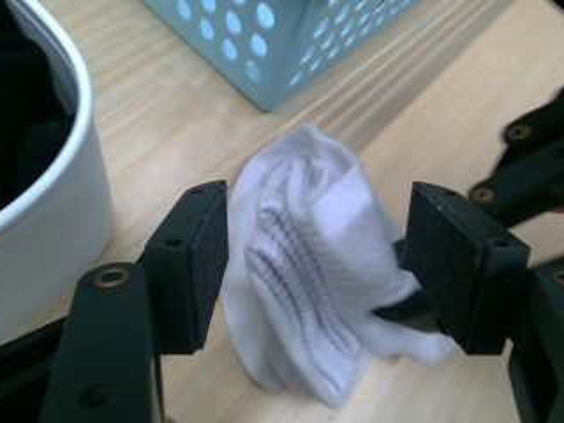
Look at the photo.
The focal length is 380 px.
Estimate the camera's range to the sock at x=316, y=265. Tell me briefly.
About 127 mm from the camera.
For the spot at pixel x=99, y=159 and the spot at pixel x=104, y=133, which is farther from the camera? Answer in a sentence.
The spot at pixel x=104, y=133 is further.
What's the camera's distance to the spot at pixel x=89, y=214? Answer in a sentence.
It's 115 mm away.
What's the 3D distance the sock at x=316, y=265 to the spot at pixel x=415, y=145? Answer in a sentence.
They're about 121 mm apart.
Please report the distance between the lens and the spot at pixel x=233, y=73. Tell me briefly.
Close to 188 mm.
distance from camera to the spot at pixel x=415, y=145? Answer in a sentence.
I'd say 213 mm.
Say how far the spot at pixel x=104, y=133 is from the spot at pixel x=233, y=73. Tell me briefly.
Around 66 mm.
